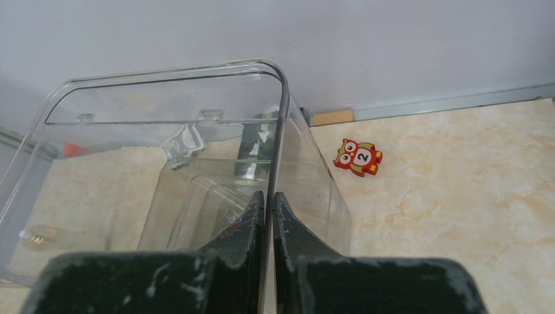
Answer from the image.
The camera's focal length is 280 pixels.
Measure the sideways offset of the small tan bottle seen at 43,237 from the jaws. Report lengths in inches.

Left: 7.9 inches

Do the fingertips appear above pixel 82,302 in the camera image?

Yes

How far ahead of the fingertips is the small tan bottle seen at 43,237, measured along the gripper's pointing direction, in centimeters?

Around 2.6 centimeters

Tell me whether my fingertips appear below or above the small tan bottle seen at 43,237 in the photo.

Above

